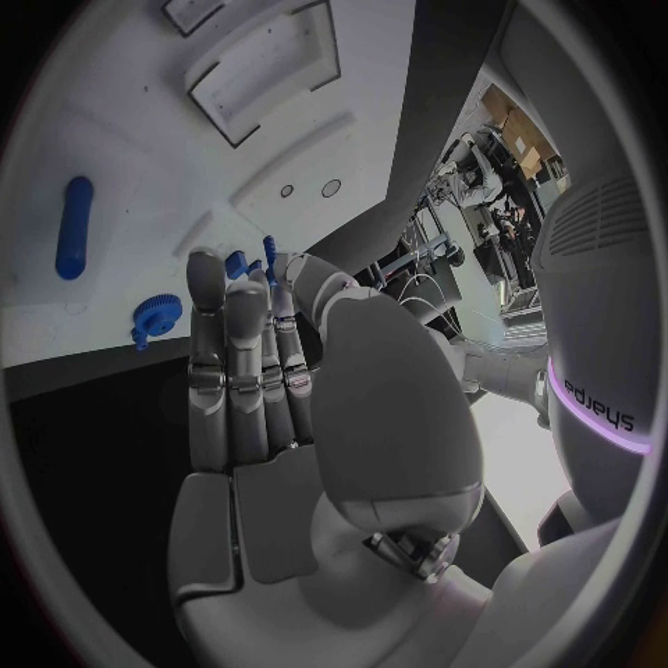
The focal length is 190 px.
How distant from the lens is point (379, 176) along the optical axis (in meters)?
0.196

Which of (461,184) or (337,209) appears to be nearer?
(337,209)

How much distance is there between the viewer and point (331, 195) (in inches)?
7.19

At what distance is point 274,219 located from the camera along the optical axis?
168mm

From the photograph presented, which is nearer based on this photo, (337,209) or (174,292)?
(174,292)

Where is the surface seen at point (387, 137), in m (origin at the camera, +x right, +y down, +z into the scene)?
(0.057, -0.156, 0.141)

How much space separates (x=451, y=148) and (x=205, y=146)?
2.525 m

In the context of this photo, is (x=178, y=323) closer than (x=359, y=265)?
Yes

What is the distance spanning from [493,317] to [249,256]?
4.041 metres

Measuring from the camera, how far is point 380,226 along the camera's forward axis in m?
0.357

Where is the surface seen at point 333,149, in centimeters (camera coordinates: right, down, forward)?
(0.3, -12.2, 12.7)

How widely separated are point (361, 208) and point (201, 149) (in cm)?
21.9

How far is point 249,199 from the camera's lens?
12.9 centimetres

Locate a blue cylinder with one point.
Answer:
(73, 224)

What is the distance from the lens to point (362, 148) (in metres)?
0.142

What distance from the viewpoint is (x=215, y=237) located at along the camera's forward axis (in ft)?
0.458

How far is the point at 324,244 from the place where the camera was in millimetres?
300

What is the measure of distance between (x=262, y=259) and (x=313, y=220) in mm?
75
